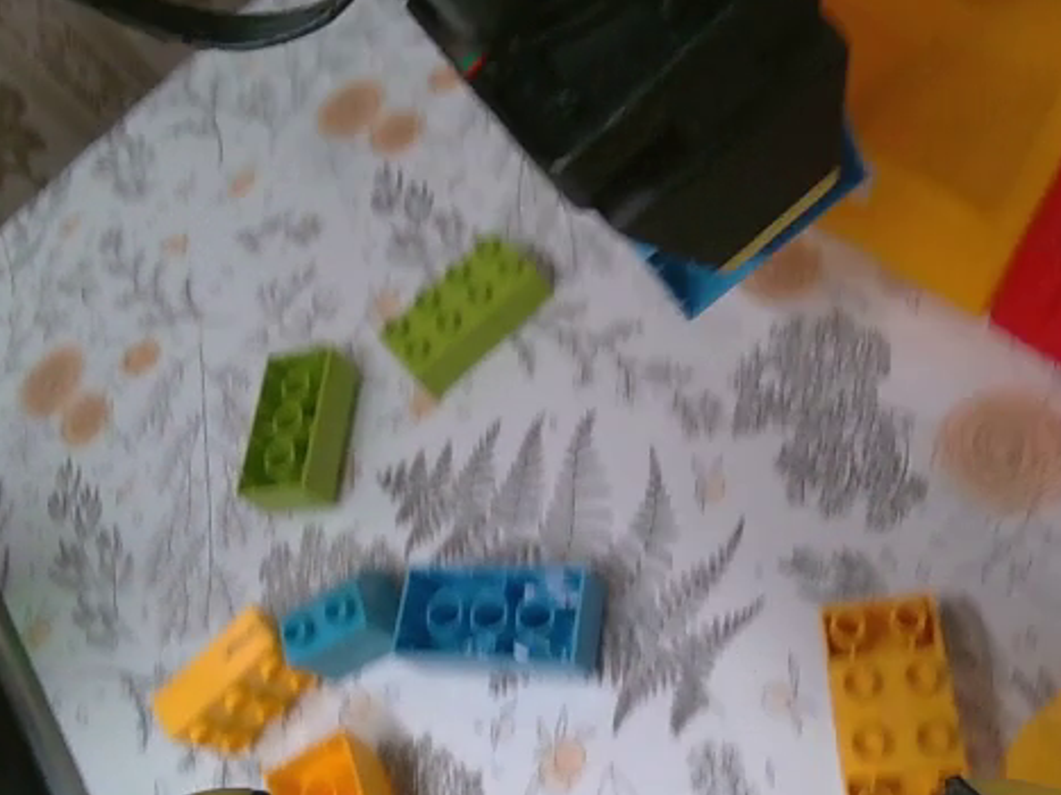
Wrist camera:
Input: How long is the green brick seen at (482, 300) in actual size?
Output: about 2.5 inches
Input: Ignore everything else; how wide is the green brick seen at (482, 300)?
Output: about 1.4 inches
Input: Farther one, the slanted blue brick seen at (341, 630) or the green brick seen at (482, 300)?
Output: the green brick
